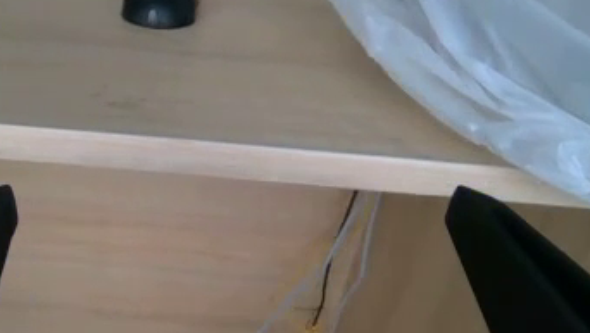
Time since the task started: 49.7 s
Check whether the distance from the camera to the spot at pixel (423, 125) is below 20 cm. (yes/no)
No.
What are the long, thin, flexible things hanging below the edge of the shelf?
Cables or cords
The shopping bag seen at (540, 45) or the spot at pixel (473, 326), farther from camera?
spot at pixel (473, 326)
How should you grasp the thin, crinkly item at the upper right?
Gently pinch a loose fold
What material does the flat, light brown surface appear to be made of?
Wood
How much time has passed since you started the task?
49.7 seconds have passed since the task started.
